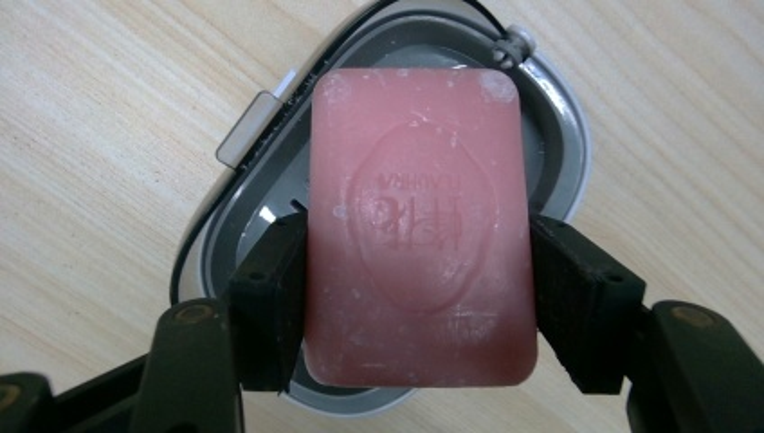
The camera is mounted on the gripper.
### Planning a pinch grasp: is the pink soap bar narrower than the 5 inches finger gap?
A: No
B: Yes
B

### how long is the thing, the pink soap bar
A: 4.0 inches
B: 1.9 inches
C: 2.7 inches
C

